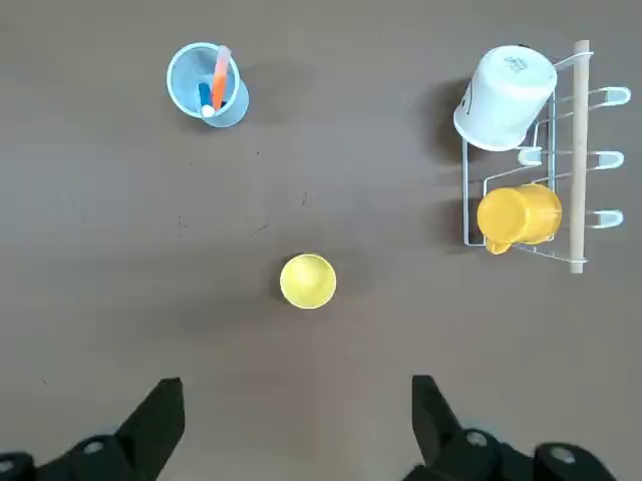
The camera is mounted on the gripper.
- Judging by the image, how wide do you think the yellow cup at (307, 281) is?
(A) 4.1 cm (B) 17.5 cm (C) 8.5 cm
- (C) 8.5 cm
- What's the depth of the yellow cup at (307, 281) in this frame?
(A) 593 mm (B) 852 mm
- (A) 593 mm
